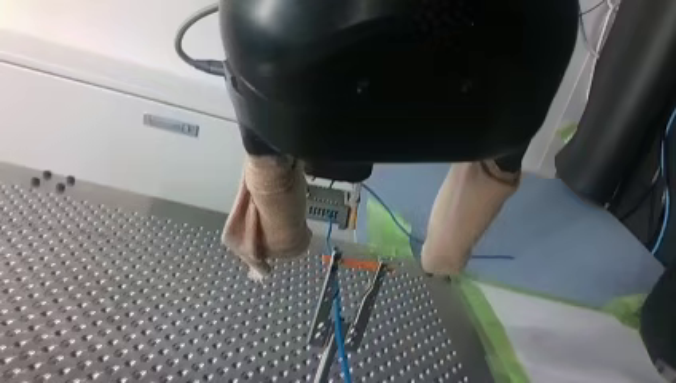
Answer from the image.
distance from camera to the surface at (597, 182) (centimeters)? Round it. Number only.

117

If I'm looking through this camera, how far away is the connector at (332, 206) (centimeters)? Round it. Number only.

48

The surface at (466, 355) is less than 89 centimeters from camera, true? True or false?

true

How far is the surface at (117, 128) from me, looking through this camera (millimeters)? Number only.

1044

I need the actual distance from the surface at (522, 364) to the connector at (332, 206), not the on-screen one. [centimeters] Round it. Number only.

28

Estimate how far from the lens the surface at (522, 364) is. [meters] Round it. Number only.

0.55

